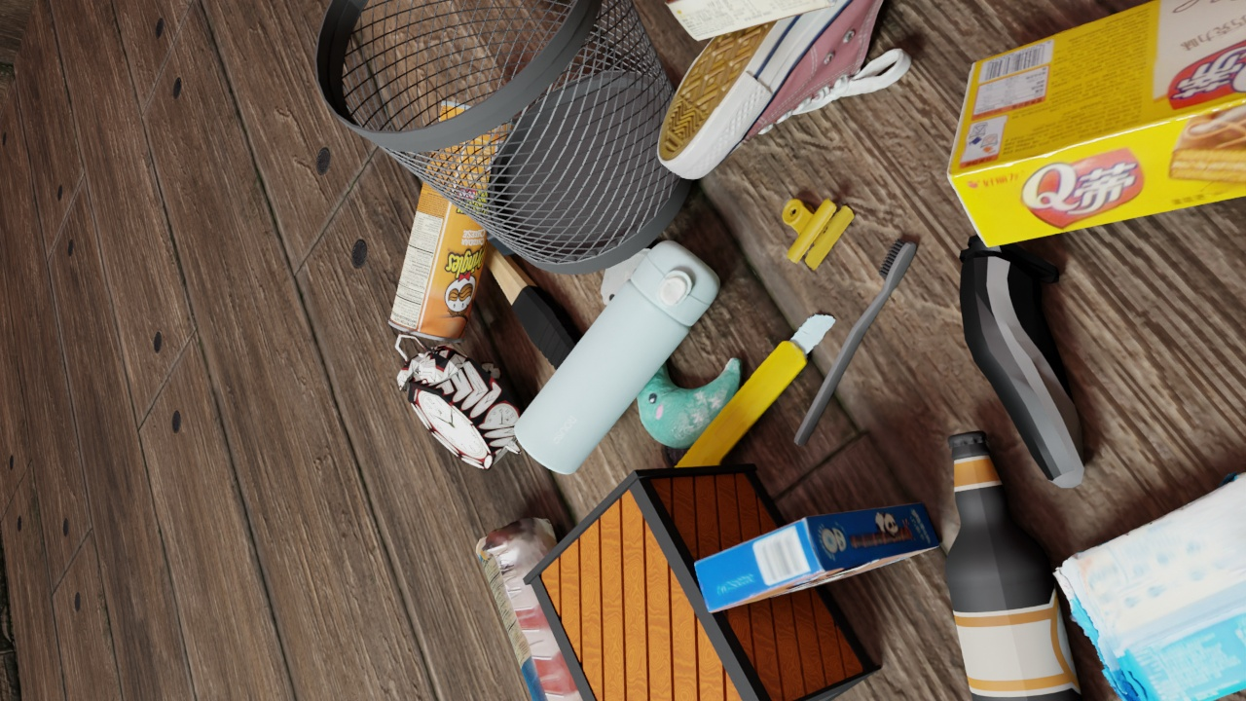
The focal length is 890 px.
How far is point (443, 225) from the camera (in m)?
0.818
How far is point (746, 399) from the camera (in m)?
0.670
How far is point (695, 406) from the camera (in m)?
0.714
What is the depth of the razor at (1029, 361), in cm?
54.0
